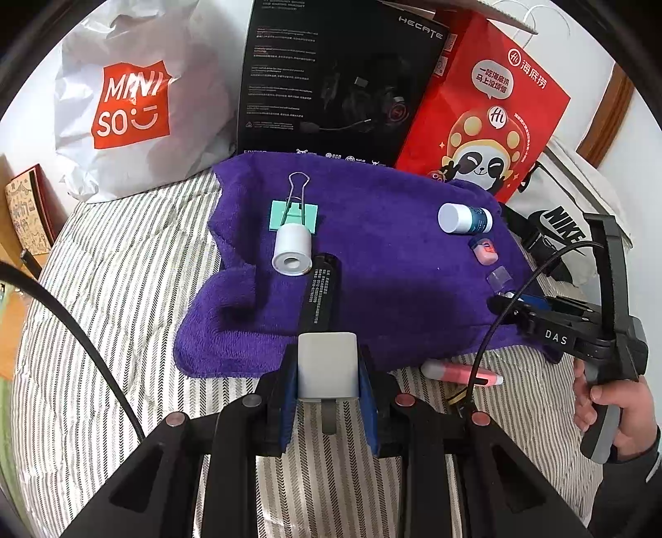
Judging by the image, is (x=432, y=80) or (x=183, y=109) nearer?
(x=183, y=109)

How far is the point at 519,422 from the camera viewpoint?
0.165 m

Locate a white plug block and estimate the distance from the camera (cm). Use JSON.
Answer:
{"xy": [327, 373], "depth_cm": 10.0}

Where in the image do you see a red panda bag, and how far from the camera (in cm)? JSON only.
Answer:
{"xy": [484, 120], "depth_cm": 22.9}

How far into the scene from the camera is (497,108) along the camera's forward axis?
213 millimetres

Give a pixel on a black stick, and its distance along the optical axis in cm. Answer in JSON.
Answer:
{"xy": [321, 290], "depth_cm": 18.1}

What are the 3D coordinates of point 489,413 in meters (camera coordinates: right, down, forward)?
(0.142, 0.110, 0.169)

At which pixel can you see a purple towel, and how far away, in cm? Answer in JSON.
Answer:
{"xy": [393, 265], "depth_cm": 22.9}

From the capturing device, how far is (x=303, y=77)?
0.201 metres

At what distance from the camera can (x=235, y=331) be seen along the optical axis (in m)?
0.133

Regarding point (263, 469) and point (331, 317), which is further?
point (331, 317)

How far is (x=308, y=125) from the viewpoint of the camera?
9.94 inches

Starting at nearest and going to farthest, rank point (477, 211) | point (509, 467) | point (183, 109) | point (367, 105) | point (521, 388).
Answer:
point (509, 467) → point (183, 109) → point (521, 388) → point (367, 105) → point (477, 211)

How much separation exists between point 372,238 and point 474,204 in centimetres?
18.1

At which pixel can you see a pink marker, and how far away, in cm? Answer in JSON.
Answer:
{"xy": [459, 373], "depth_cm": 16.9}

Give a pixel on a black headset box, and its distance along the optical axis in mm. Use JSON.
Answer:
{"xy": [331, 79], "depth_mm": 206}

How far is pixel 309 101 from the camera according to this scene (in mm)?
226

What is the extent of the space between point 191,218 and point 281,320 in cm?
14.3

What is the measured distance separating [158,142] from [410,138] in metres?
0.290

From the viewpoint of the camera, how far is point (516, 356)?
0.675 ft

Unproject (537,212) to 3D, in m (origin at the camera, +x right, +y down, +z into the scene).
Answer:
(0.373, -0.132, 0.320)

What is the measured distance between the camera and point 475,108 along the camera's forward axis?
0.715 ft

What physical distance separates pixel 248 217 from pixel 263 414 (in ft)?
0.534
